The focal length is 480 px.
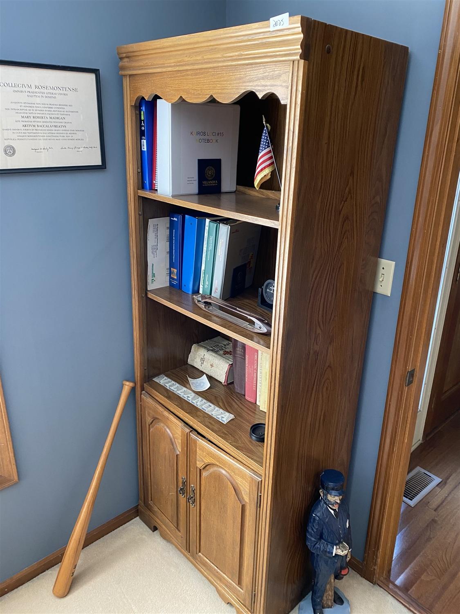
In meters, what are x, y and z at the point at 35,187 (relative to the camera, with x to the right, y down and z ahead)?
(-0.60, -0.37, 1.48)

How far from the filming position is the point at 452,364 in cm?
274

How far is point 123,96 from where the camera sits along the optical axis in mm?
1581

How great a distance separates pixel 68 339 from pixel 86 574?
0.92 metres

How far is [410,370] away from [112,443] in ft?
3.83

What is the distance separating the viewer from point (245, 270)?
5.55 feet

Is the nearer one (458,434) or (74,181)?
(74,181)

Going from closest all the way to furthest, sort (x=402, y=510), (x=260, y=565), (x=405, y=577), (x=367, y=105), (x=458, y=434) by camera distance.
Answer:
1. (x=367, y=105)
2. (x=260, y=565)
3. (x=405, y=577)
4. (x=402, y=510)
5. (x=458, y=434)

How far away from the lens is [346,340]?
1.49 metres

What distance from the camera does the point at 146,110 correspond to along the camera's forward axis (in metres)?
1.56

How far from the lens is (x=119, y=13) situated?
1514 mm

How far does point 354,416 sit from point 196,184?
3.17 feet

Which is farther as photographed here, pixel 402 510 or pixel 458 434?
pixel 458 434

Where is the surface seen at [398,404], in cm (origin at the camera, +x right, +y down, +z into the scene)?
(56, 32, 158)

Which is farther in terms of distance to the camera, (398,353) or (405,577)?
(405,577)

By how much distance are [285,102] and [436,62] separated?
1.58 ft

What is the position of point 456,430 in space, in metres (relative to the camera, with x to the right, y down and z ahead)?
(1.30, 0.71, 2.75)

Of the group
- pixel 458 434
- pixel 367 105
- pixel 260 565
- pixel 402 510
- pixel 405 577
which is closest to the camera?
pixel 367 105

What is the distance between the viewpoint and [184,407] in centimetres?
171

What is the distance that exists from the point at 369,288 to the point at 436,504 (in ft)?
4.38

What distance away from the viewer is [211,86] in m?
1.25

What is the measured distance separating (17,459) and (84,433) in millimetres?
250

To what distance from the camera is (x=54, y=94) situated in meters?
1.43
